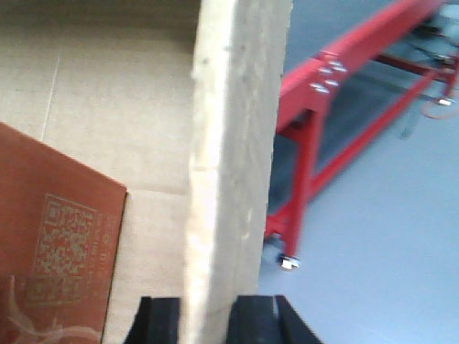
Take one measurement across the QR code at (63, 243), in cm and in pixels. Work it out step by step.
Physical size ≈ 3.8 cm
Edges: (57, 276), (72, 202)
Size in the image = √((72 - 57)² + (276 - 202)²) = 76 px
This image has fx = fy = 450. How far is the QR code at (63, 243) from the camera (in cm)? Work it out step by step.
Depth = focal length × physical size / size in the image = 450 × 3.8 / 76 = 22.5 cm
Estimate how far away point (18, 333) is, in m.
0.206
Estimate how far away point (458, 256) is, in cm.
112.7
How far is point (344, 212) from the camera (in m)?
1.207
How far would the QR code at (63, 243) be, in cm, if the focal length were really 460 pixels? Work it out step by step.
Depth = focal length × physical size / size in the image = 460 × 3.8 / 76 = 23.0 cm
